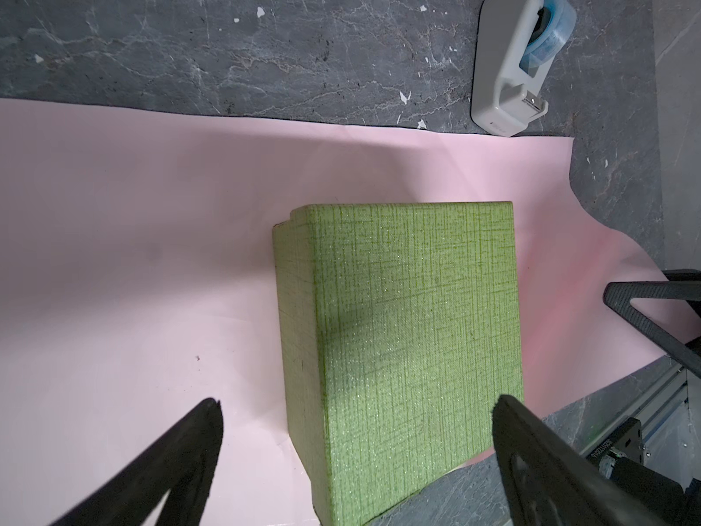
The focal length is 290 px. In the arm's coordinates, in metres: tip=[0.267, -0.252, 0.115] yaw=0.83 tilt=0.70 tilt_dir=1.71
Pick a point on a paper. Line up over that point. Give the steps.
Paper: pixel (109, 214)
Going straight down, the gripper lands at: (322, 387)
Gap right in the picture ≈ -0.084 m
Gap up in the picture ≈ 0.071 m
Picture right, in the arm's axes = (cos(yaw), sin(yaw)) = (cos(0.83), sin(0.83)) = (0.675, 0.738)
Picture up, in the arm's axes = (-sin(yaw), cos(yaw)) = (-0.738, 0.675)
Move = gap right · picture right + gap up · picture up = -0.084 · (0.675, 0.738) + 0.071 · (-0.738, 0.675) = (-0.109, -0.014) m
New position = tip + move = (0.267, -0.252) + (-0.109, -0.014) = (0.158, -0.266) m
Length of the move = √((-0.109)² + (-0.014)²) = 0.110 m
Lined up to begin with (within 0.02 m)? 0.110 ≥ 0.02, so no
